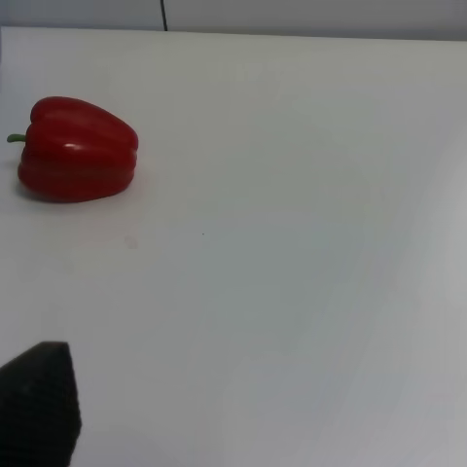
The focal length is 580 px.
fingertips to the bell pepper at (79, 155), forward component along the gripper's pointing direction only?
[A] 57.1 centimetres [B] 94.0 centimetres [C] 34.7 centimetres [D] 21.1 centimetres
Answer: [C]
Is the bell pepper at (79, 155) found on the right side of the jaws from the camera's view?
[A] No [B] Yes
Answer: [A]
